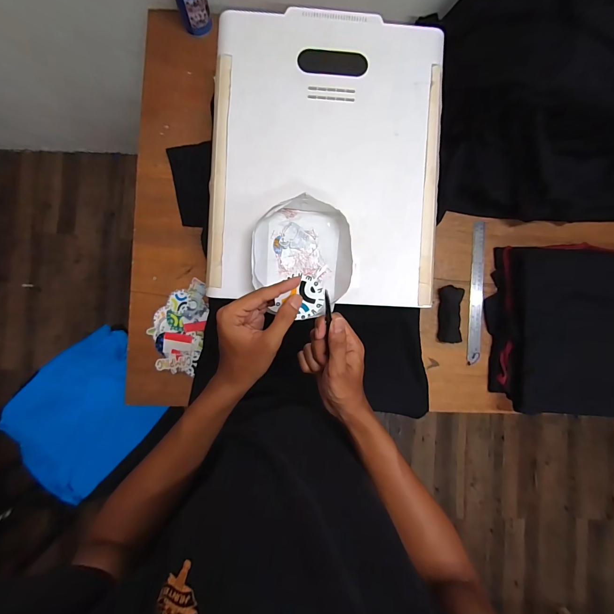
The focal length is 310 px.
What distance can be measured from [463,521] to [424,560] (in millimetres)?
1509

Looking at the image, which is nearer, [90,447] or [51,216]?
[90,447]

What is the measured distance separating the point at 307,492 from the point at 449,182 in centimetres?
65.7

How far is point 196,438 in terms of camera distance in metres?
0.35

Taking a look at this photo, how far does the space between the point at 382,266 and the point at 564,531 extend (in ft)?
6.20

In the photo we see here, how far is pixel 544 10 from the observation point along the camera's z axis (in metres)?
0.47

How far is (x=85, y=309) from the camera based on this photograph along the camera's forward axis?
1457mm

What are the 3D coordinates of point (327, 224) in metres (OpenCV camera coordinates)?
(0.035, -0.142, 0.543)

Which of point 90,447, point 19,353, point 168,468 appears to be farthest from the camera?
point 19,353

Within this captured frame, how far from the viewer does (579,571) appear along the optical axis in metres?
1.56

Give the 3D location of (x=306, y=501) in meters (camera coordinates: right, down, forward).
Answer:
(-0.001, 0.196, 0.318)

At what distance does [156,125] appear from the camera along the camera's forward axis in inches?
27.64

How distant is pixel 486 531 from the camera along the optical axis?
1.54 meters

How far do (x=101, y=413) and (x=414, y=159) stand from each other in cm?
101.7

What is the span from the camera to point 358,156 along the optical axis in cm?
55.7

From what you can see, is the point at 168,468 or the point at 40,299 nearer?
the point at 168,468

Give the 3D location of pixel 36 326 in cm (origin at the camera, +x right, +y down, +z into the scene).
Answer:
(-124.5, 8.9, 141.7)

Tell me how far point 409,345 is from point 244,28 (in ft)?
2.18

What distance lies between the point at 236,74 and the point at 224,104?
55 mm

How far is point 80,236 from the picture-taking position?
4.829 ft

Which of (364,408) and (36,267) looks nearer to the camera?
(364,408)

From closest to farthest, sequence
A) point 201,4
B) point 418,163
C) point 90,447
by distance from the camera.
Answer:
point 418,163 → point 201,4 → point 90,447

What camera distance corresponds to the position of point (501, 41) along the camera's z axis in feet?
1.74
